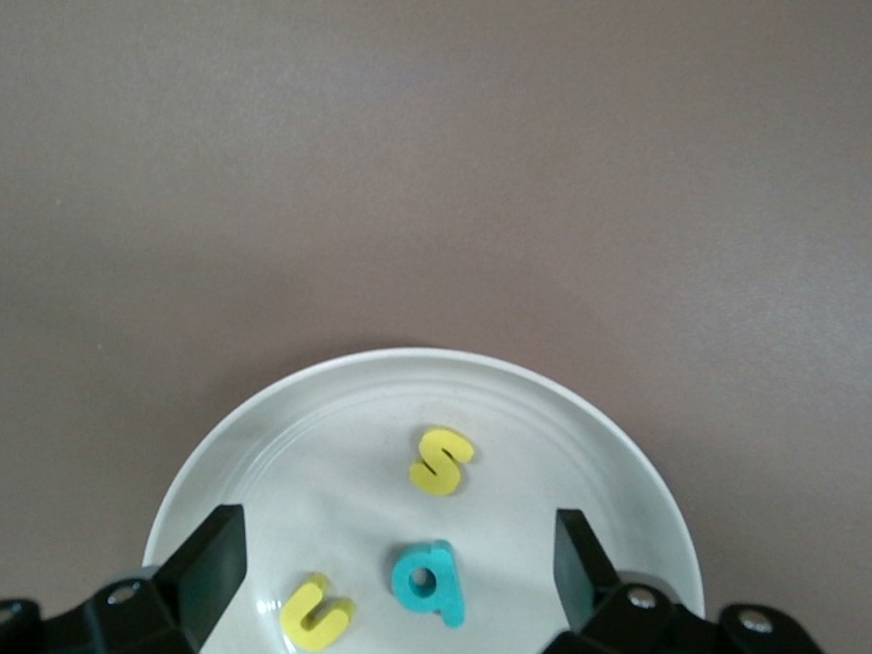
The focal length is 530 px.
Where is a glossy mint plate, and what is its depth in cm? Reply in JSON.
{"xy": [316, 453], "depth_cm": 19.9}
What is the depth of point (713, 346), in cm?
19.7
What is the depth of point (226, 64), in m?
0.195
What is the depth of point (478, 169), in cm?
19.5
